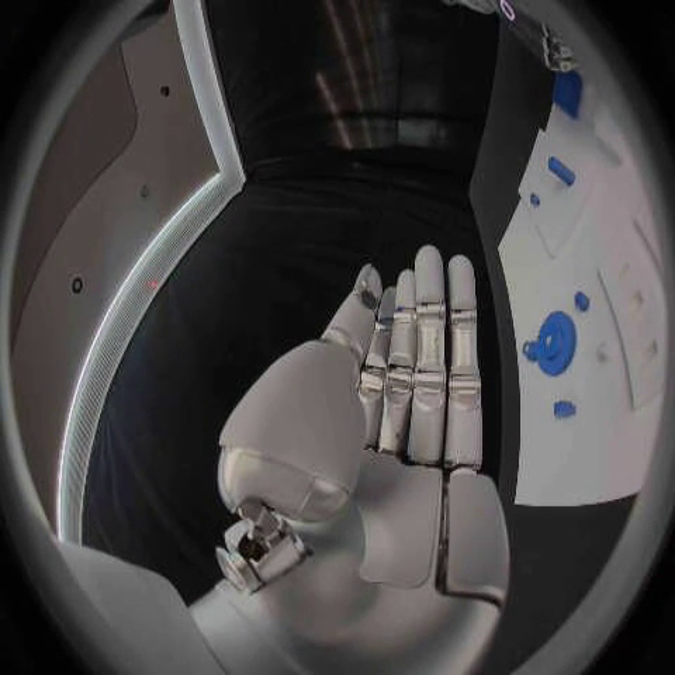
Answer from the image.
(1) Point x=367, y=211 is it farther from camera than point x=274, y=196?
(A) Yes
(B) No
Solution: B
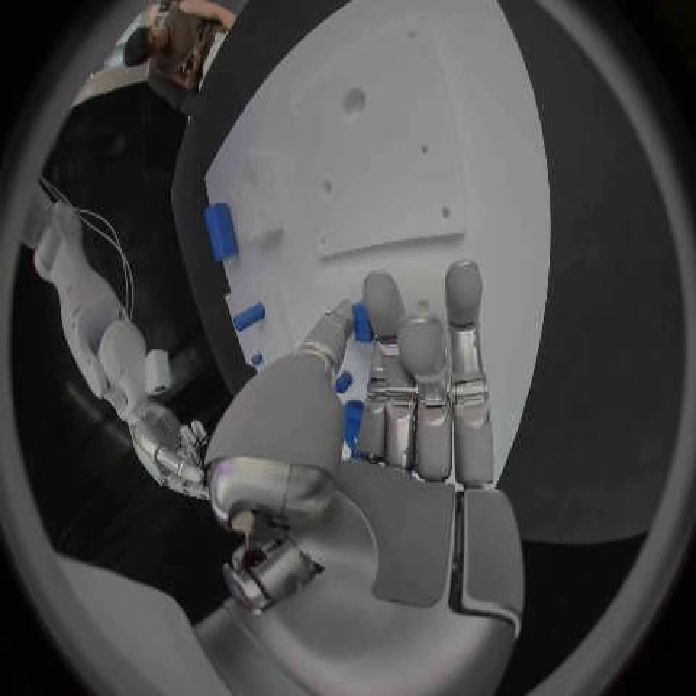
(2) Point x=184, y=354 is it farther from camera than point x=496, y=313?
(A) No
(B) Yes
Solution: B
